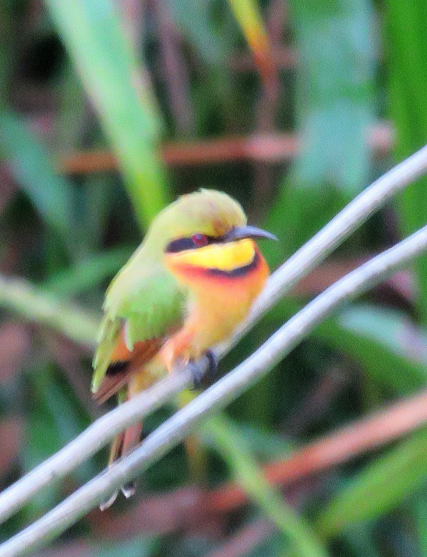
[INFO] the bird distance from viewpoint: 436 millimetres.
